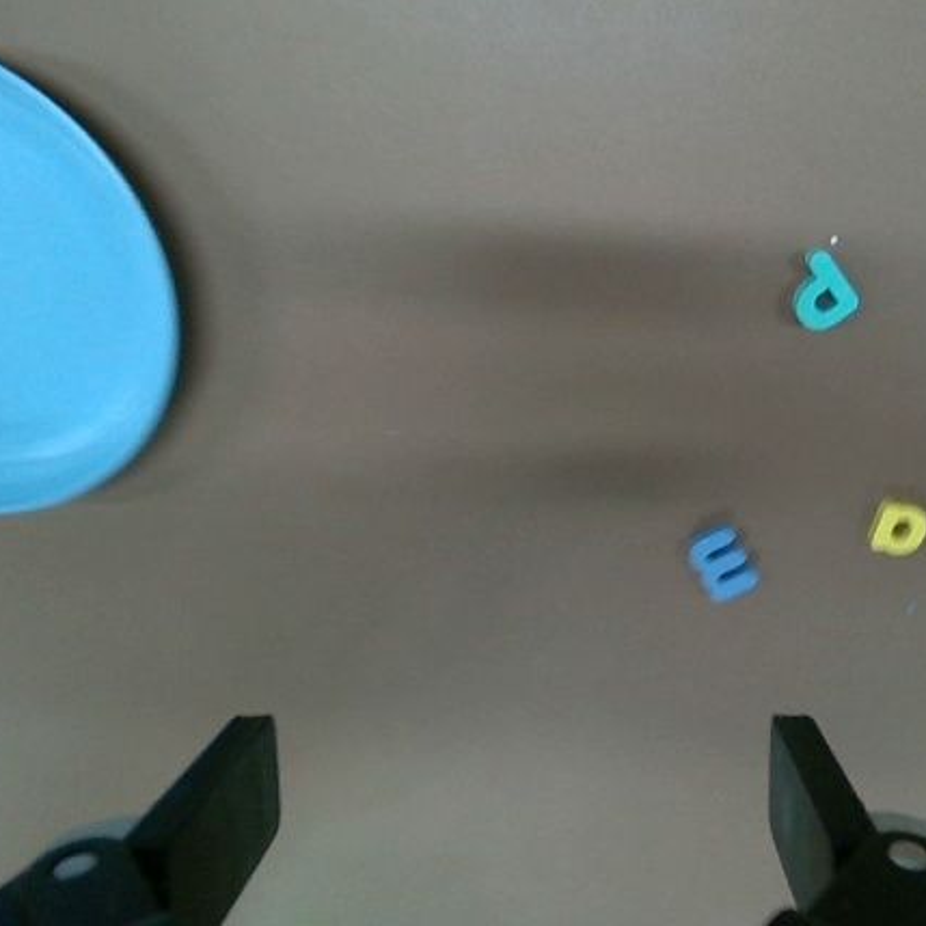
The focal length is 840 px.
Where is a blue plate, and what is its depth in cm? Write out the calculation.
Location: (26, 288)
Opposite edges: (30, 85), (30, 508)
Apparent span = 508 − 85 = 423 px
True span ≈ 17.7 cm
Depth = focal length × true span / apparent span = 840 × 17.7 / 423 = 35.1 cm
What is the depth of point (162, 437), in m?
0.381
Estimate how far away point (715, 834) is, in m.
0.477
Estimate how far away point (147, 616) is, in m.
0.415
